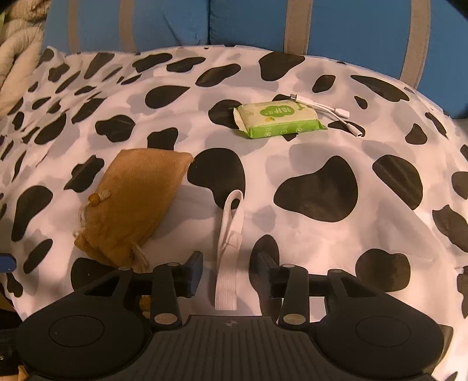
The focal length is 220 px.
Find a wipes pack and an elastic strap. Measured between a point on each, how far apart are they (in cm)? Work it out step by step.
Wipes pack: at (278, 119), depth ~ 23.3 cm
Elastic strap: at (230, 232), depth ~ 17.5 cm
Offset across the image ~ 13.0 cm
Depth offset = 23.3 - 17.5 = 5.8 cm
Total distance = sqrt(offset across the image**2 + depth offset**2) = sqrt(13.0**2 + 5.8**2) = 14.2 cm
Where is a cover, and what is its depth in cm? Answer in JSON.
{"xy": [321, 234], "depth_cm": 17.0}
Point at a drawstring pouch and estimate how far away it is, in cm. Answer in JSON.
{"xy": [132, 205], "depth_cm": 19.1}
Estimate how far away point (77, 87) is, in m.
0.395
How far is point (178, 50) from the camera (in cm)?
37.8
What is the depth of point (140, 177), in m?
0.207
